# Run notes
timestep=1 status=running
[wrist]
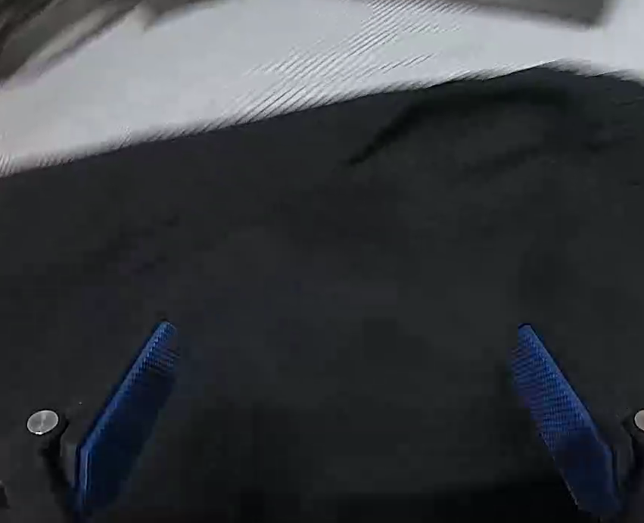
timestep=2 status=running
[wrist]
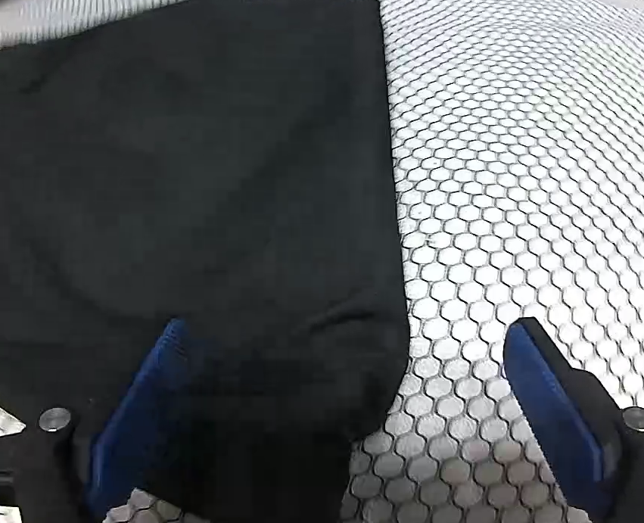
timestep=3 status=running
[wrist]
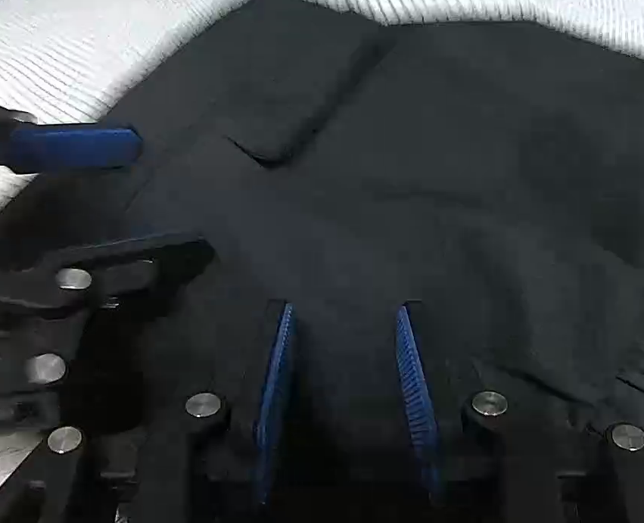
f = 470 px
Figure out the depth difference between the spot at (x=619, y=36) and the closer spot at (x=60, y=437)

Approx. 8.9 in.

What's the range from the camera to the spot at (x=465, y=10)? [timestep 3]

Approx. 12.8 in.

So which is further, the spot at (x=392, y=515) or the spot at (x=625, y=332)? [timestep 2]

The spot at (x=625, y=332).

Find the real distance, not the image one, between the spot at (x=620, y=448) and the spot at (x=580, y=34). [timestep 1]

Approx. 17.7 in.

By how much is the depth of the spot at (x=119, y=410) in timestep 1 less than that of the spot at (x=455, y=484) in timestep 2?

2.8 in.

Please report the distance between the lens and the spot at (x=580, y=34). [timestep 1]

Approx. 14.5 in.

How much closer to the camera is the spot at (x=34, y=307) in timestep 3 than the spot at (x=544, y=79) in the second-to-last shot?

7.5 in.

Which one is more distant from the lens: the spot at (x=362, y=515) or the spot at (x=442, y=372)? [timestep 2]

The spot at (x=442, y=372).

